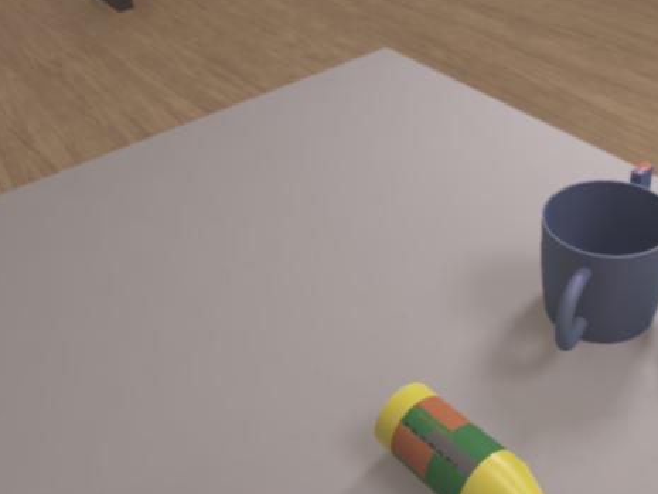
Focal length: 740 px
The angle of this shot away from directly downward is 53°.
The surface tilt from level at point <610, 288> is 89°.
